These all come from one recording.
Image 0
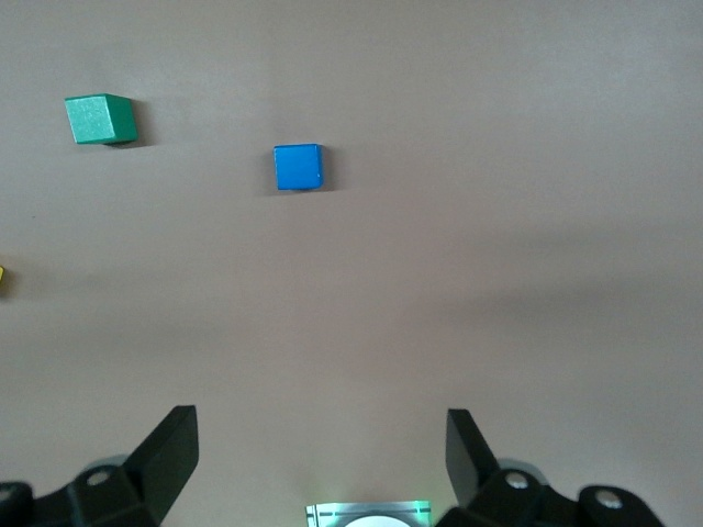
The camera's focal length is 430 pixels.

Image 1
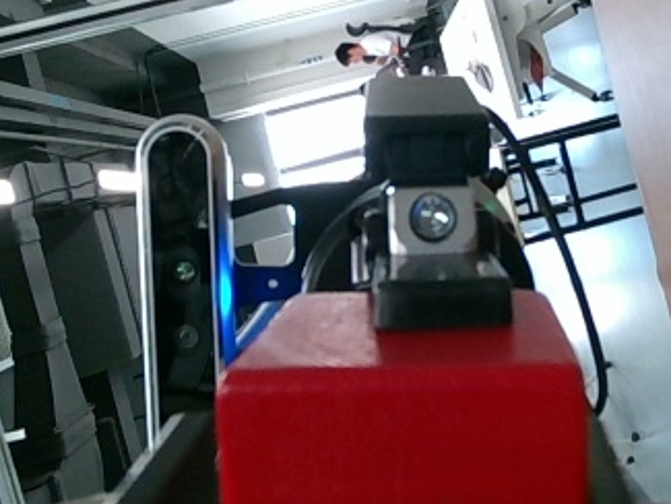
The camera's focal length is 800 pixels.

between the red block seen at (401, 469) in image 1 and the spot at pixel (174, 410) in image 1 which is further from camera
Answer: the spot at pixel (174, 410) in image 1
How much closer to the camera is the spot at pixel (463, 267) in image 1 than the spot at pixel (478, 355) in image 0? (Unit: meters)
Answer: 0.456 m
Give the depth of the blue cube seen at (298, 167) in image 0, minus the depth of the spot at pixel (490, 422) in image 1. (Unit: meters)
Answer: 0.370 m
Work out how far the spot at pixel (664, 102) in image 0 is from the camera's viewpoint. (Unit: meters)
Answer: 0.504 m
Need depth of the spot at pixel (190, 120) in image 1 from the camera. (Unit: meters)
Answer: 0.293 m
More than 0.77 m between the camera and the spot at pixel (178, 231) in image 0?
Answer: no
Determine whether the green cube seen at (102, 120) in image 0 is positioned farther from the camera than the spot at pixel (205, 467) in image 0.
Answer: no
